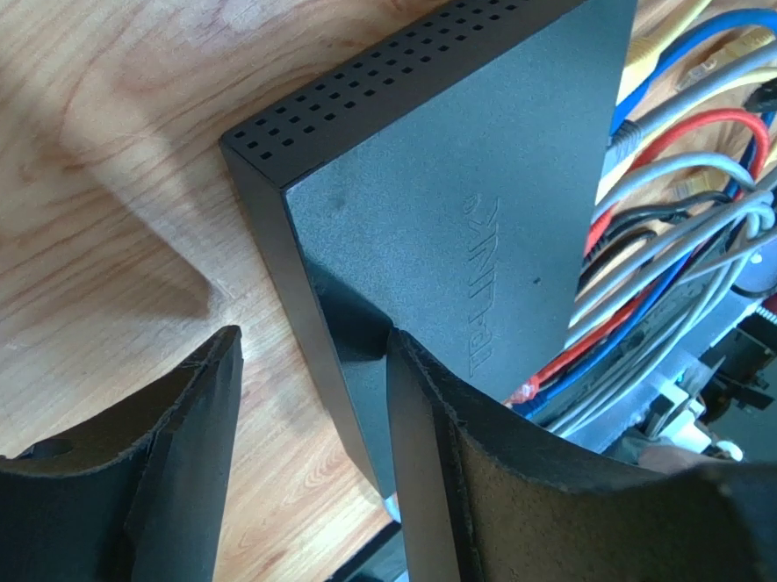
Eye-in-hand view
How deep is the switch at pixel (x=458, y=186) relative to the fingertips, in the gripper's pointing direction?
20 millimeters

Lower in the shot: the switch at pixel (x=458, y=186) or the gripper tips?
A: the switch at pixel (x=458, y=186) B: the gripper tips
B

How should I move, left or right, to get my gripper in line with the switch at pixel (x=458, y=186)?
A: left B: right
B

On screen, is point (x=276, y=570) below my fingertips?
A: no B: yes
B

